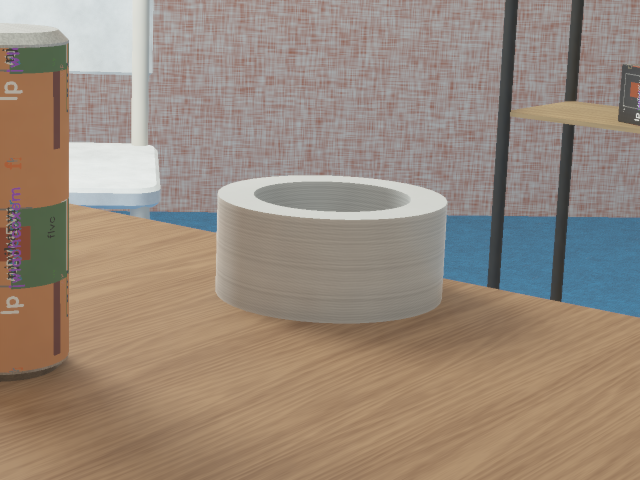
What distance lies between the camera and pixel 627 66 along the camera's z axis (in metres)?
1.880

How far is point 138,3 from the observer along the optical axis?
8.039 ft

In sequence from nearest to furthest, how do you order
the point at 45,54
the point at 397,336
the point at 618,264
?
the point at 45,54 < the point at 397,336 < the point at 618,264

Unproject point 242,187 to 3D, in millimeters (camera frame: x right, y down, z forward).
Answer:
(-38, -26, 729)

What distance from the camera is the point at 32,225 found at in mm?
562

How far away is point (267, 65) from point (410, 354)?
359.6 cm

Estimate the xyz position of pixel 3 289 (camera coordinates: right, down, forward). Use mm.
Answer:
(-120, 19, 563)

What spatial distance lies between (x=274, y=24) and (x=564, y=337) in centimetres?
356.1

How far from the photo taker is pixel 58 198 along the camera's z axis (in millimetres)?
571

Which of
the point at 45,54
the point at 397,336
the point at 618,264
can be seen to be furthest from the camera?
the point at 618,264

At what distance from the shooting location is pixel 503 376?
605 mm

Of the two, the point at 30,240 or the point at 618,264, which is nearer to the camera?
the point at 30,240

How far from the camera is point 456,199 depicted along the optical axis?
433.3 centimetres

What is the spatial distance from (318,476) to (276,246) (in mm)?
196

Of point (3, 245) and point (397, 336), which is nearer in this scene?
point (3, 245)

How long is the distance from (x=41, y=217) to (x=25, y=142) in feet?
0.098

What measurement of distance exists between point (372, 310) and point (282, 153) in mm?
3580

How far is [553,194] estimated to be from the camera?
436.5cm

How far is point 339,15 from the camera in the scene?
4.174m

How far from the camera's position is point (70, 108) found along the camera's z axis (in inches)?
163.10

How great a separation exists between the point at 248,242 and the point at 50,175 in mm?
137

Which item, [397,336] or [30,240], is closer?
[30,240]

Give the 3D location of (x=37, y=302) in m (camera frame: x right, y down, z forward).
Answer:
(-0.108, 0.024, 0.571)
